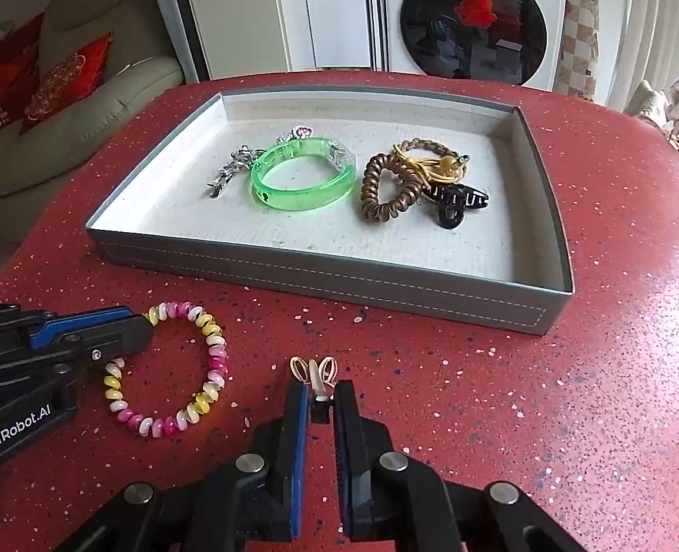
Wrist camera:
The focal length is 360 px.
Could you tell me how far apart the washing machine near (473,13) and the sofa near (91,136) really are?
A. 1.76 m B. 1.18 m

B. 1.18 m

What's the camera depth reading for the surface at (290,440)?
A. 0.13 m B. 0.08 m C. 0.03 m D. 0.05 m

B. 0.08 m

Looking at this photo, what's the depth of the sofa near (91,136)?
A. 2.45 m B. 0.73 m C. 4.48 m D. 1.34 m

B. 0.73 m

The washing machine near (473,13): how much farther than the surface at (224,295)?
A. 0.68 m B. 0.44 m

A. 0.68 m

